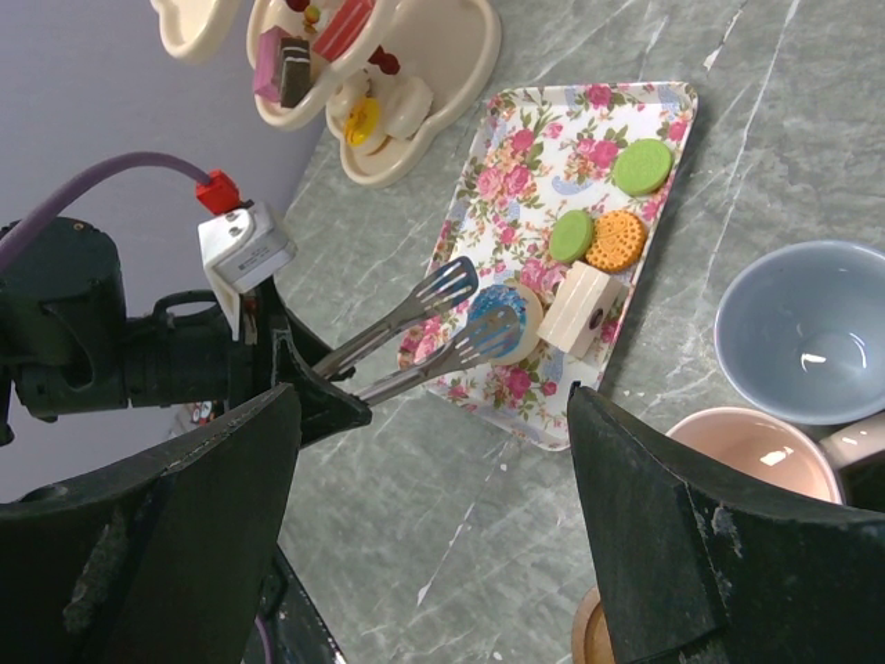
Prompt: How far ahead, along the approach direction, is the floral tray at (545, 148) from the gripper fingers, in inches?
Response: 14.2 inches

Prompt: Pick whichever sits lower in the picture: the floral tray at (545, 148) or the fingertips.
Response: the fingertips

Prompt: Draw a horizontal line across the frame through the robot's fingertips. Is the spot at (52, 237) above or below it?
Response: above

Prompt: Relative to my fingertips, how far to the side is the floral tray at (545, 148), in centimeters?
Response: 8.6 centimeters right

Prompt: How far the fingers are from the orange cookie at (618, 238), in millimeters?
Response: 307 millimeters

